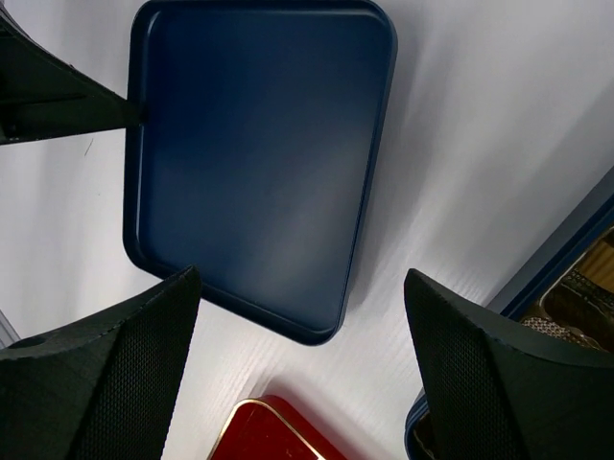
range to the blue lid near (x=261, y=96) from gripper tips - 13.1 cm.
